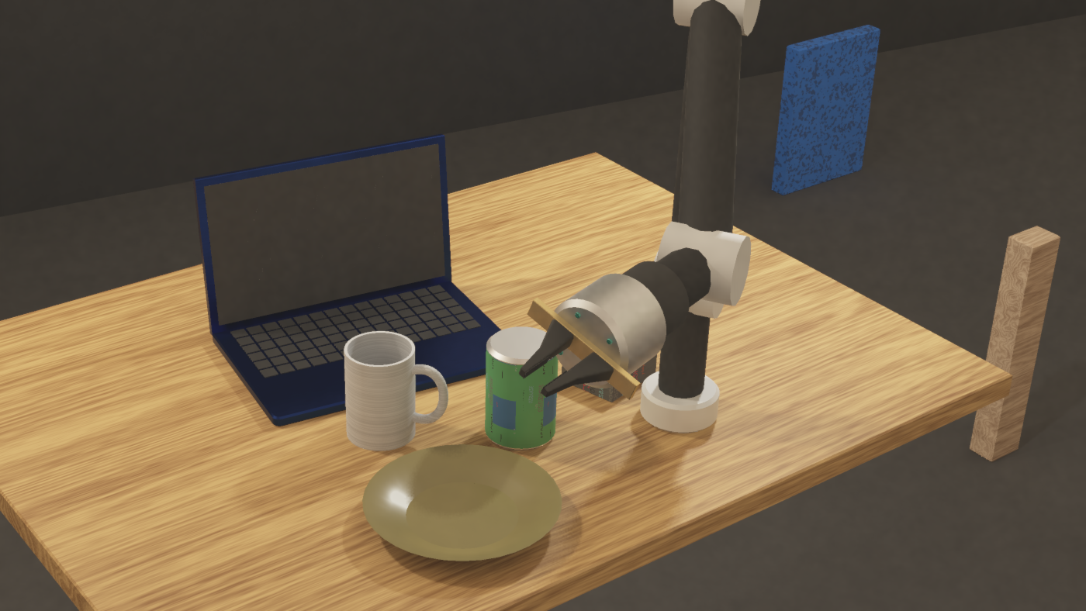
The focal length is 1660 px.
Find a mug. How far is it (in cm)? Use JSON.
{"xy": [385, 391], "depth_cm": 167.8}
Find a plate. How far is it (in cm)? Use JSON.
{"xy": [461, 502], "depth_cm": 163.0}
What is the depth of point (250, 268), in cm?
188.3
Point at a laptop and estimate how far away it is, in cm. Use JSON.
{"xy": [333, 271], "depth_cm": 193.6}
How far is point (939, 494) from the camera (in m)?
3.116
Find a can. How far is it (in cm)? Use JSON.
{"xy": [517, 396], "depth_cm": 168.5}
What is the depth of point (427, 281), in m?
2.002
